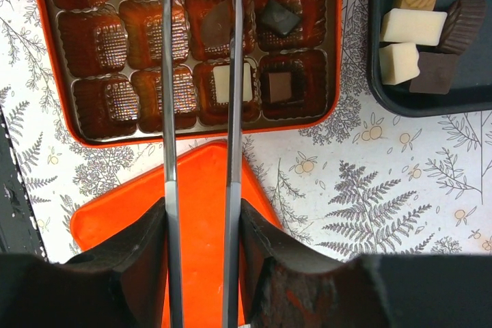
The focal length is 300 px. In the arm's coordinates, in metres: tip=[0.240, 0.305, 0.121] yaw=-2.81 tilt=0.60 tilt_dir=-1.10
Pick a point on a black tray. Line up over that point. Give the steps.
Black tray: at (469, 98)
Going straight down, the gripper lands at: (216, 153)
Error right in the picture ≈ 0.184 m
Error up in the picture ≈ 0.046 m
Picture right, in the arm's axes = (cos(yaw), sin(yaw)) = (cos(-2.81), sin(-2.81)) = (-0.946, -0.326)
Picture up, in the arm's axes = (-sin(yaw), cos(yaw)) = (0.326, -0.946)
Move = error right × picture right + error up × picture up = 0.184 × (-0.946, -0.326) + 0.046 × (0.326, -0.946) = (-0.159, -0.104) m
Target = tip + move = (0.240, 0.305) + (-0.159, -0.104) = (0.081, 0.201) m
Distance to move = √((-0.159)² + (-0.104)²) = 0.190 m
Lined up before the move (within 0.02 m)? 0.190 ≥ 0.02, so no
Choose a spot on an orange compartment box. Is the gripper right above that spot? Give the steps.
Orange compartment box: at (102, 33)
Going straight down, the gripper lands at: (216, 153)
Error right in the picture ≈ -0.080 m
Error up in the picture ≈ 0.093 m
Picture right, in the arm's axes = (cos(yaw), sin(yaw)) = (cos(-2.81), sin(-2.81)) = (-0.946, -0.326)
Picture up, in the arm's axes = (-sin(yaw), cos(yaw)) = (0.326, -0.946)
Move = error right × picture right + error up × picture up = -0.080 × (-0.946, -0.326) + 0.093 × (0.326, -0.946) = (0.106, -0.062) m
Target = tip + move = (0.240, 0.305) + (0.106, -0.062) = (0.346, 0.243) m
Distance to move = √(0.106² + (-0.062)²) = 0.123 m
Lined up (within 0.02 m)? 0.123 ≥ 0.02, so no
